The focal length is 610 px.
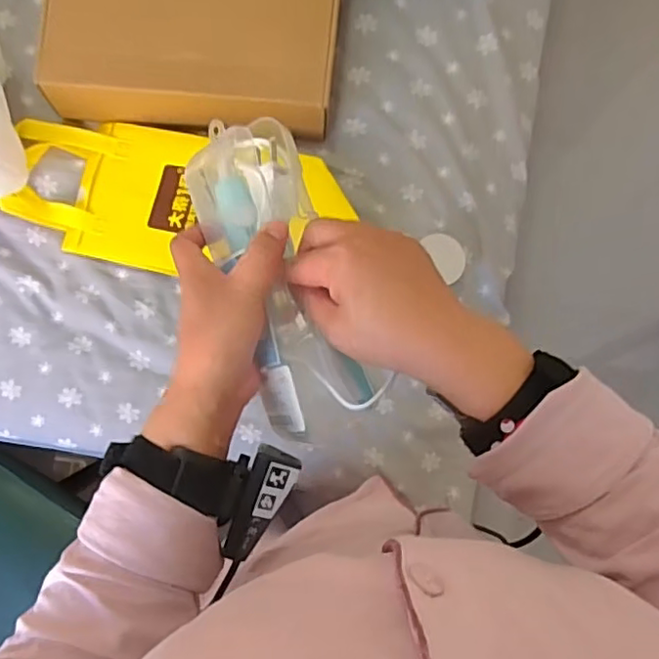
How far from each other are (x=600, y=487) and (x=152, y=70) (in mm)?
743

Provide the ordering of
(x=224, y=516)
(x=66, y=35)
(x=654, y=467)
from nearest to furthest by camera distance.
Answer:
(x=654, y=467) < (x=224, y=516) < (x=66, y=35)

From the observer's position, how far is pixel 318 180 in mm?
775

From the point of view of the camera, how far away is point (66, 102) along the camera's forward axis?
797 millimetres

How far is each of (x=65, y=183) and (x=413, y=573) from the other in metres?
0.769

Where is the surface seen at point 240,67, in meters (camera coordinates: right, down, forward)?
(-0.116, -0.320, 0.822)

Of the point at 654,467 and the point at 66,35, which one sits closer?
the point at 654,467

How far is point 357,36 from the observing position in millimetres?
877

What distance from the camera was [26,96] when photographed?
0.852 metres

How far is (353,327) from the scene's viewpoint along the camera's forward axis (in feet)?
1.070

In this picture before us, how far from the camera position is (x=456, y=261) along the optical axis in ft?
2.526

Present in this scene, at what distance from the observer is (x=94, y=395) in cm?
77.4

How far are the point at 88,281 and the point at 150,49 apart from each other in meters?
0.297

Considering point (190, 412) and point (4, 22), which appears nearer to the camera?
point (190, 412)

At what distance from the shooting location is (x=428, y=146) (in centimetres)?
85.2

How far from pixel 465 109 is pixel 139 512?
728mm

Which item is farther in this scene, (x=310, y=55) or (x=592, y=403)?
(x=310, y=55)

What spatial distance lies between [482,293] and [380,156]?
224 millimetres

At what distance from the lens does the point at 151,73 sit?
2.666 ft

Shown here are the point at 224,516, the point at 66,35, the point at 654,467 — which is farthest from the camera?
the point at 66,35

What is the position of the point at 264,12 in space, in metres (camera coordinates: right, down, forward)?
(-0.085, -0.383, 0.825)

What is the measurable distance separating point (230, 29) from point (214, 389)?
2.109 ft

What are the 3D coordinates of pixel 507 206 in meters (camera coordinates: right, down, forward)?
(0.234, -0.155, 0.867)
